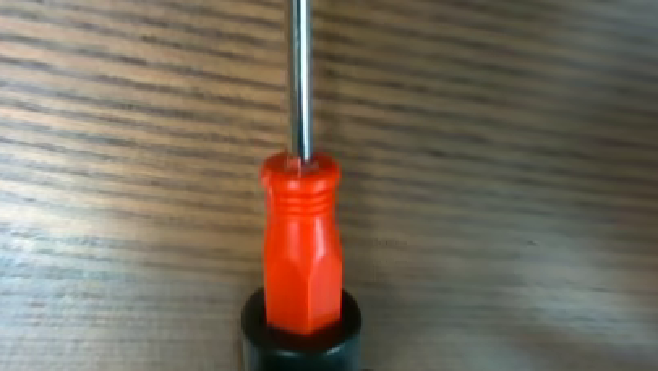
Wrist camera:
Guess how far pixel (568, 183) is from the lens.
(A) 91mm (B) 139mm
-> (A) 91mm
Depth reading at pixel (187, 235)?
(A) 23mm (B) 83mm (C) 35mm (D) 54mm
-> (B) 83mm
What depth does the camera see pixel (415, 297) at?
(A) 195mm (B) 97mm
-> (B) 97mm
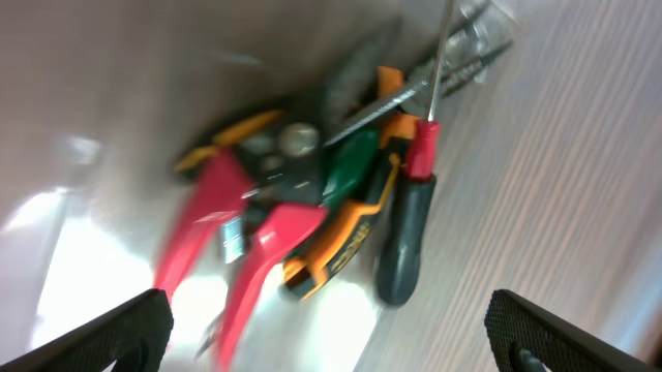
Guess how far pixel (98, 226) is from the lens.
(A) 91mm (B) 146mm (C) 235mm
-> (B) 146mm
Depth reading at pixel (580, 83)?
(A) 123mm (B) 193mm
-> (B) 193mm
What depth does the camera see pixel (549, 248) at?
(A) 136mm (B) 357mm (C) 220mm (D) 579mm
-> (C) 220mm
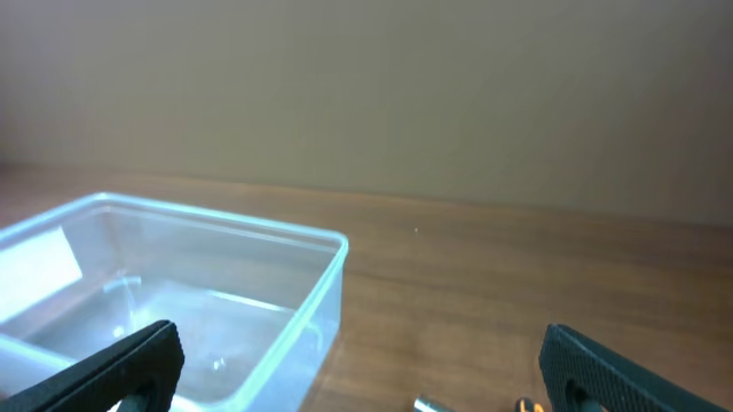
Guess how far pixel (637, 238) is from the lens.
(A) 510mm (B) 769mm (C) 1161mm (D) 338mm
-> (A) 510mm
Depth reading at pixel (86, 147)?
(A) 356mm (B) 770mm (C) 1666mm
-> (B) 770mm
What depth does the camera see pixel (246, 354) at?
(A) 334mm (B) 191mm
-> (A) 334mm
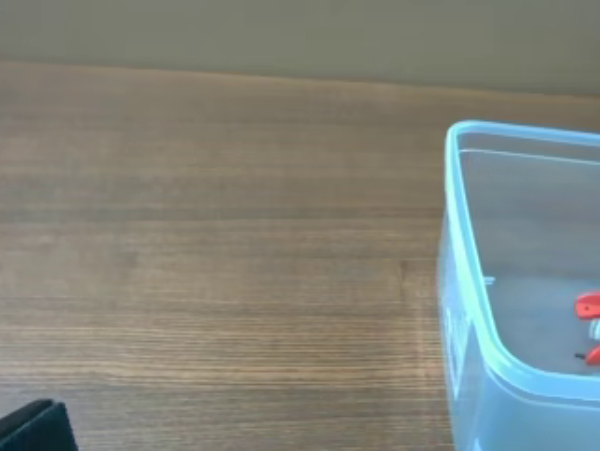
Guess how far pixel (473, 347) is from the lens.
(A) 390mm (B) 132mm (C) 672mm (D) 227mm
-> (D) 227mm
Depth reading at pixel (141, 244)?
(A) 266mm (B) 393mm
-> (B) 393mm
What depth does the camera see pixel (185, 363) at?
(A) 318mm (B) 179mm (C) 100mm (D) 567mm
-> (A) 318mm
